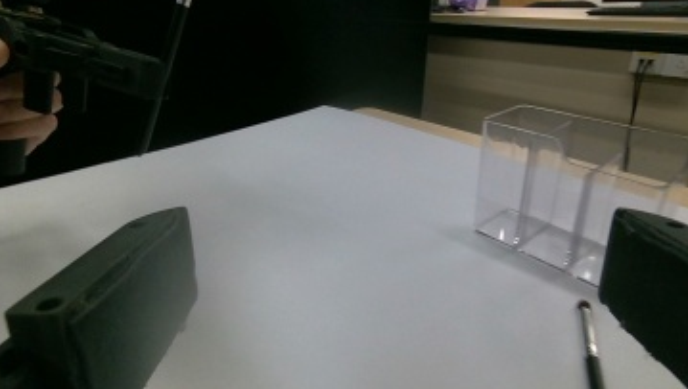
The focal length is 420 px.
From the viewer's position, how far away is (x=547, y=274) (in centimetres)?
30.1

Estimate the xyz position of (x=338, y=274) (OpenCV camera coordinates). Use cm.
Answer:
(-0.4, 6.1, 31.5)

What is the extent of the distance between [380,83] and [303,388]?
4.597ft

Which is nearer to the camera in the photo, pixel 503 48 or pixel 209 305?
pixel 209 305

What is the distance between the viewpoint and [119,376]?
64 millimetres

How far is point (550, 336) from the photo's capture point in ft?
0.817

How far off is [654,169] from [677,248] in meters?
0.256

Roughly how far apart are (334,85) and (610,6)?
1086 mm

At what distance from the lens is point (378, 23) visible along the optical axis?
1430mm

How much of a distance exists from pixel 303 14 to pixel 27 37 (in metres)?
1.192

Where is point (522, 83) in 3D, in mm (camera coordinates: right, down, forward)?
(678, -423, 1549)

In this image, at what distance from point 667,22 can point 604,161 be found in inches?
47.19

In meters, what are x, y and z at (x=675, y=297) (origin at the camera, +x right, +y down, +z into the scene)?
(0.057, 0.018, 0.068)

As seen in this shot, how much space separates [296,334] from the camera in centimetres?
26.5

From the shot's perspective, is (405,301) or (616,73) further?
(616,73)

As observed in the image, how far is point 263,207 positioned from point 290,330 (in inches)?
6.78

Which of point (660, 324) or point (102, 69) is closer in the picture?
point (660, 324)

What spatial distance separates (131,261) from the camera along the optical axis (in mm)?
68

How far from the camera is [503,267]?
31.2cm

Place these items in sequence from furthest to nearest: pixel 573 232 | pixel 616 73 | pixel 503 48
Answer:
pixel 503 48 → pixel 616 73 → pixel 573 232

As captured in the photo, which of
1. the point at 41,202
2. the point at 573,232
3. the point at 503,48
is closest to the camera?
the point at 573,232

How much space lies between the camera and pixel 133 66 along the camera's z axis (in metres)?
0.251

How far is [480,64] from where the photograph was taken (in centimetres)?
164.9
